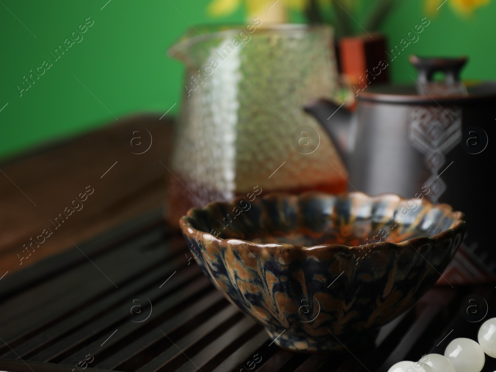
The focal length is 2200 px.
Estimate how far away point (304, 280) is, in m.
0.667
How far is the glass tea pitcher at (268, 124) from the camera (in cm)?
80.0
